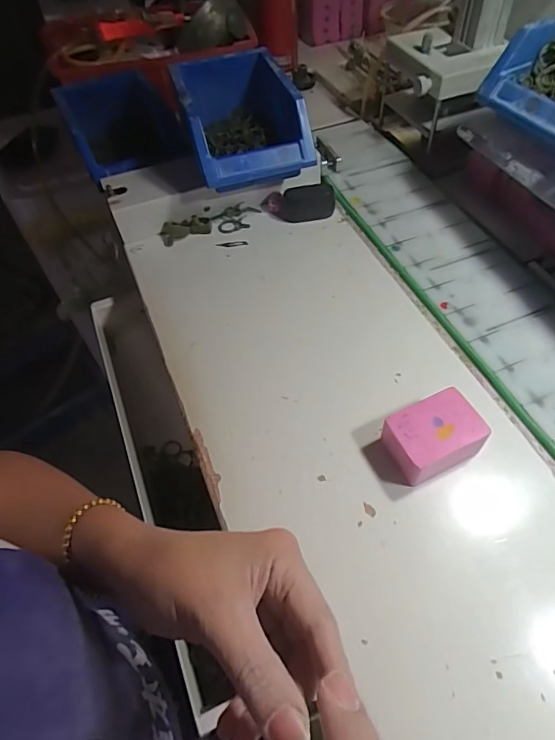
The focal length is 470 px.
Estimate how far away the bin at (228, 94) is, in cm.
54.4
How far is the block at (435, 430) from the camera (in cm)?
37.7
